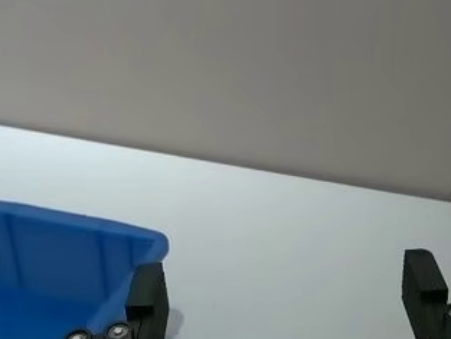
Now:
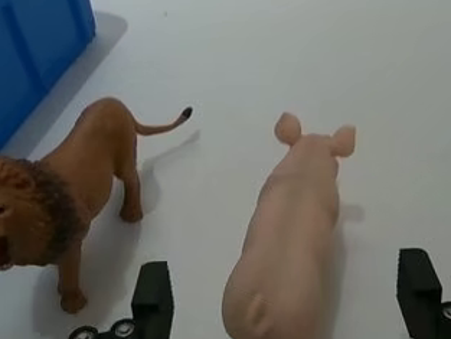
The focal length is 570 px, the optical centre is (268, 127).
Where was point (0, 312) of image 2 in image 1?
out of view
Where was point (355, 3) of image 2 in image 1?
[368, 302]
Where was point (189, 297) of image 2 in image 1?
out of view
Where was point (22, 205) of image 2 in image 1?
out of view
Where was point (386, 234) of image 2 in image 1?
out of view
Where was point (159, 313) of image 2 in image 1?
on the gripper
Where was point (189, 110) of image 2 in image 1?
out of view
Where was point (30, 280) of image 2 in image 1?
out of view
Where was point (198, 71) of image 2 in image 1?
out of view
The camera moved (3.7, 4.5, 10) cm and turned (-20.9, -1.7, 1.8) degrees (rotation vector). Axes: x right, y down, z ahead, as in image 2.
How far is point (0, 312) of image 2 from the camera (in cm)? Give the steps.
Match in image 1: out of view, so can't triangulate
Estimated depth ≈ 21.0 cm
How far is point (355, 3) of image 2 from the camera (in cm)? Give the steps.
Match in image 1: (368, 302)
Lens distortion: small
With the camera's turn undone = (368, 302) rotated by (20.9, 1.7, -1.8) degrees = (383, 86)
Shift in y = 86 − 3 = 83 px
Pixels from centre = 86 − 127 = -41 px
Depth = (focal length × move down − pixels from centre × move ahead) ÷ shift = (570 × 4.5 − (-41) × 10) ÷ 83 = (2565 − (-410)) ÷ 83 = 2975 ÷ 83 = 35.8 cm
